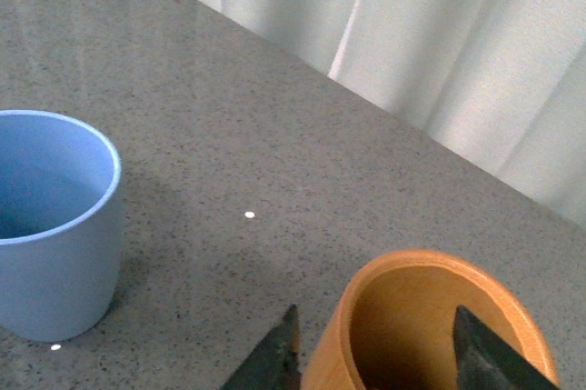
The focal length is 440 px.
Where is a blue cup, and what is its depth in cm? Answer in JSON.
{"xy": [48, 170], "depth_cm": 21.4}
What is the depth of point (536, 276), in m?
0.37
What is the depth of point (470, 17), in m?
0.42
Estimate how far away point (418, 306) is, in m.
0.18
